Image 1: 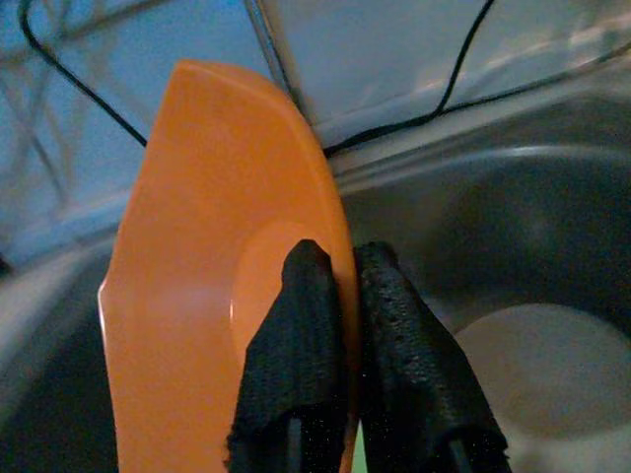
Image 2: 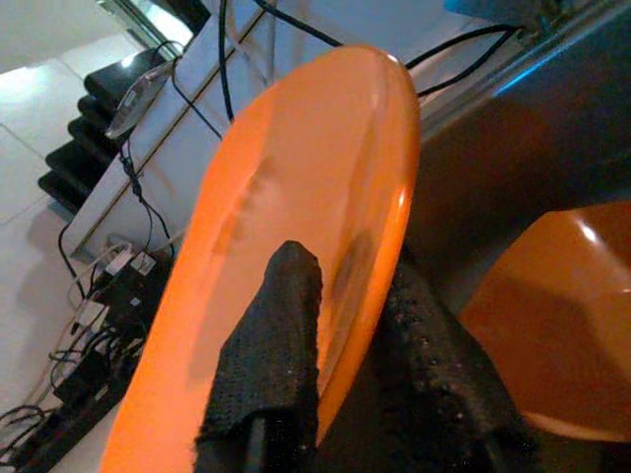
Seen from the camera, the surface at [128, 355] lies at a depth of 0.603 m.
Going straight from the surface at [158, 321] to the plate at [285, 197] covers 0.120 m.
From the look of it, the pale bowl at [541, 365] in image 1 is 0.295 m from the camera.
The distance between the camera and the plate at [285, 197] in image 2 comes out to 0.203 m.
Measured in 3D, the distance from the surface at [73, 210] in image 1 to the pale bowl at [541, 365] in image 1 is 0.497 m.
